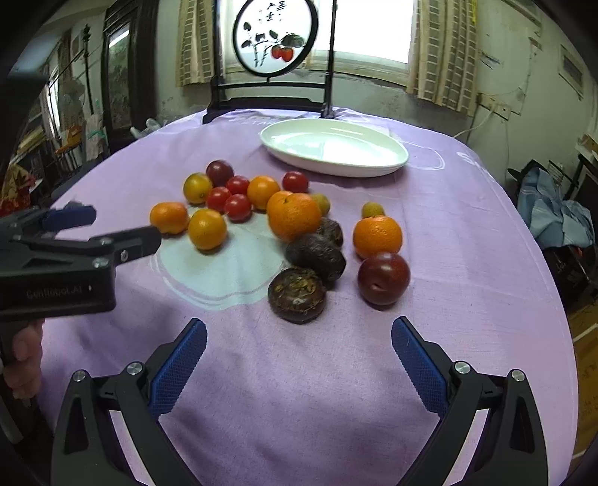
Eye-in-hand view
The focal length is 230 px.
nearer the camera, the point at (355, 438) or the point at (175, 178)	The point at (355, 438).
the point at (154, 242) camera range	0.12m.
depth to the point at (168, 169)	0.33m.
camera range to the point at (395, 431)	0.10m.
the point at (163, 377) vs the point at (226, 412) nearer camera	The point at (163, 377).
